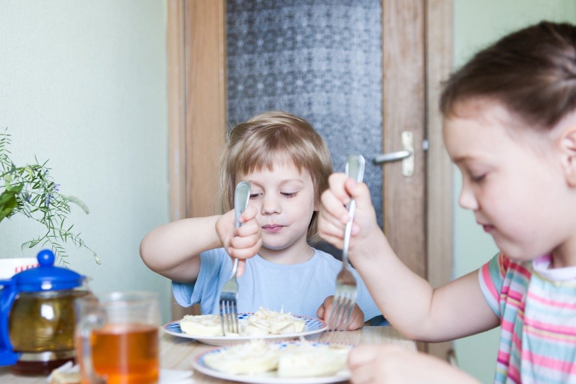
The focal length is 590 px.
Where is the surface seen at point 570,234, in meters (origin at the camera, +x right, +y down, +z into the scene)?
(0.36, 0.05, 0.76)

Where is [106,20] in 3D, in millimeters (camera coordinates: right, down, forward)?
(-551, -522, 1799)

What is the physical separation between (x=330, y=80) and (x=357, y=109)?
0.16m

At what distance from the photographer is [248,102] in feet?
7.92

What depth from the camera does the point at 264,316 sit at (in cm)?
92

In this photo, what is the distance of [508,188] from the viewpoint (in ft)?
2.39

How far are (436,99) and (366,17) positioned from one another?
44cm

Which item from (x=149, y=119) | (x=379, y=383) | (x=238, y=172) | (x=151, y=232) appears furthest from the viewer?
(x=149, y=119)

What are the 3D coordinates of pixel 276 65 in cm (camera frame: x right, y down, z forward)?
(-5, -51, 240)

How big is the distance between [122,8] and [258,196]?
92 cm

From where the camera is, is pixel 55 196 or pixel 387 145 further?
pixel 387 145

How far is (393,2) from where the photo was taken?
7.67ft

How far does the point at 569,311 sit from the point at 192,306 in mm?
1798

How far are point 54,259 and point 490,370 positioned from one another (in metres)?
1.97

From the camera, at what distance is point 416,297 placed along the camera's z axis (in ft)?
3.18

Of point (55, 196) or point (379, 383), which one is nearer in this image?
point (379, 383)

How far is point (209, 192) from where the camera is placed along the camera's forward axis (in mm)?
2402

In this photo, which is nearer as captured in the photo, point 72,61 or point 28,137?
point 28,137

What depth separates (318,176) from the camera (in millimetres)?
1539

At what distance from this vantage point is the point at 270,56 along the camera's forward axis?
240cm

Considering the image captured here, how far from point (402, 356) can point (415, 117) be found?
1.81 m

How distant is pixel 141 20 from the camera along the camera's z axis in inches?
83.5

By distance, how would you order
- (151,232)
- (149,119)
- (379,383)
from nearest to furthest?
(379,383)
(151,232)
(149,119)
